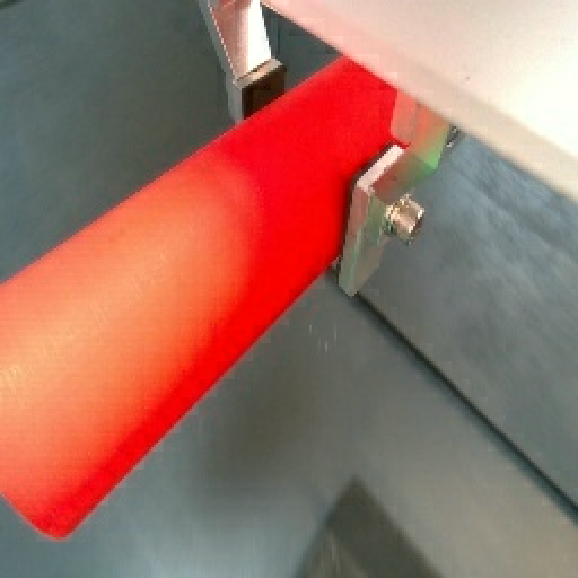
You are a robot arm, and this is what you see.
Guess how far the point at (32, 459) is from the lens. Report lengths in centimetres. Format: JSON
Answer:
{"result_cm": 8.1}
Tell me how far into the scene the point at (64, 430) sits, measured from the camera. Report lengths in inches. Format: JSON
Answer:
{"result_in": 3.3}
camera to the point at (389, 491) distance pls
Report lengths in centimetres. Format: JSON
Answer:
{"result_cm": 29.1}
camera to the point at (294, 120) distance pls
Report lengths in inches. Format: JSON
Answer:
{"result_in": 5.0}
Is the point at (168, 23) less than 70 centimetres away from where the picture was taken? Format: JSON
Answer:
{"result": true}
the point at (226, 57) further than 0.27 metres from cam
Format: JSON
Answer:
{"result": false}
